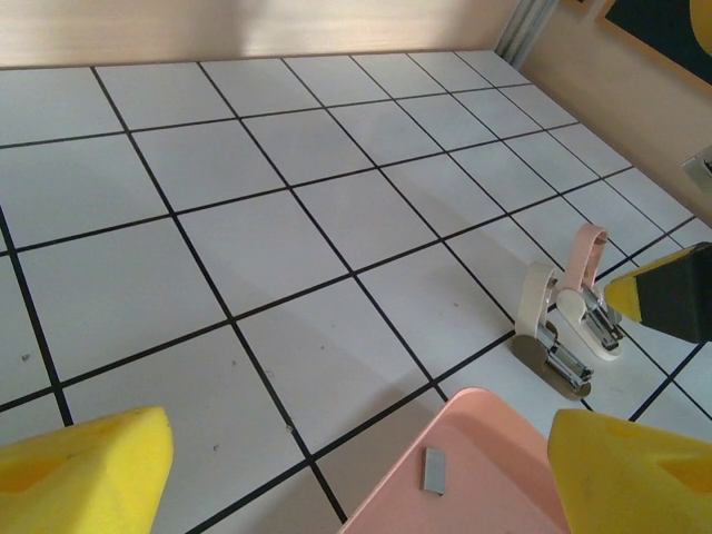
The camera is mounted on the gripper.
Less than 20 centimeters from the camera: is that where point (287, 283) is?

no

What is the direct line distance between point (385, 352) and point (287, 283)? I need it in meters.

approx 0.085 meters

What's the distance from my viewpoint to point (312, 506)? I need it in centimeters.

About 23.1 centimeters from the camera.

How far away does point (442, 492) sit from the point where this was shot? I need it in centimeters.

24.9 centimeters.

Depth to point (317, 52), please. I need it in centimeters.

Depth: 54.3 centimeters.

